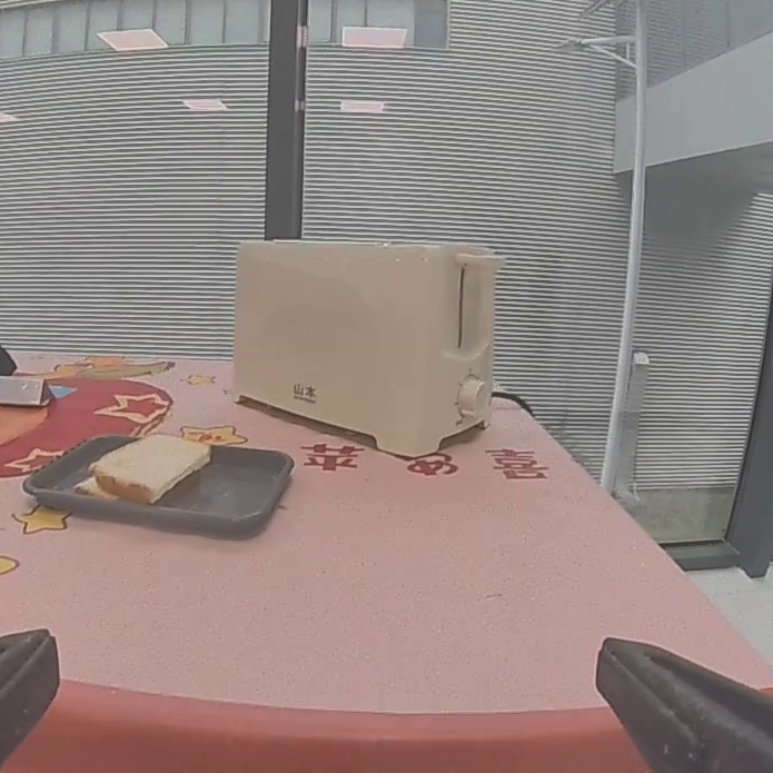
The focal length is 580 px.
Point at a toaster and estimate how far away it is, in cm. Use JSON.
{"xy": [373, 340], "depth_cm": 45.2}
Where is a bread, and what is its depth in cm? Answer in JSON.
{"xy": [150, 465], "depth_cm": 35.0}
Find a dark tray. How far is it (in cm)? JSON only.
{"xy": [233, 495], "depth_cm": 36.3}
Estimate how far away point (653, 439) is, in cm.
154.2
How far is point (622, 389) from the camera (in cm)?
151.1
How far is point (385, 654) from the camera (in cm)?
22.6
